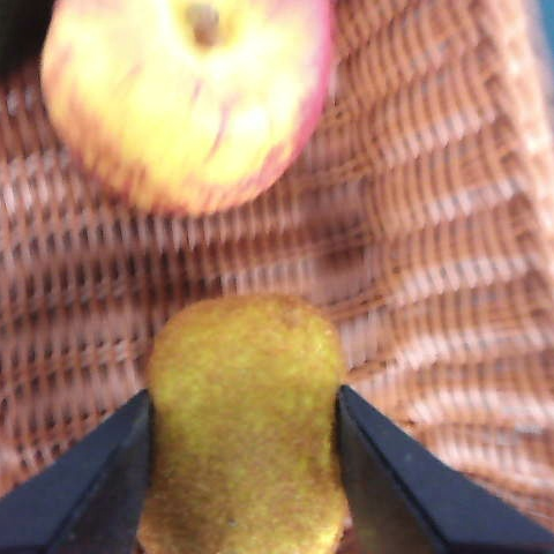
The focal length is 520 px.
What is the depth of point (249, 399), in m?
0.111
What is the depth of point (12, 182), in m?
0.170
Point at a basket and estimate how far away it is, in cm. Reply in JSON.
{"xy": [447, 290], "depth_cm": 16.0}
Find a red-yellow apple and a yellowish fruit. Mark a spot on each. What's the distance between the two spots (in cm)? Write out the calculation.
Red-yellow apple: pixel (185, 92), depth ≈ 11.1 cm
Yellowish fruit: pixel (244, 462), depth ≈ 11.0 cm
Difference across the image ≈ 7.9 cm
Depth difference = 11.1 - 11.0 = 0.1 cm
Total distance = √(difference across the image² + depth difference²) = √(7.9² + 0.1²) = 7.9 cm
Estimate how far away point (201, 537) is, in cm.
11.1
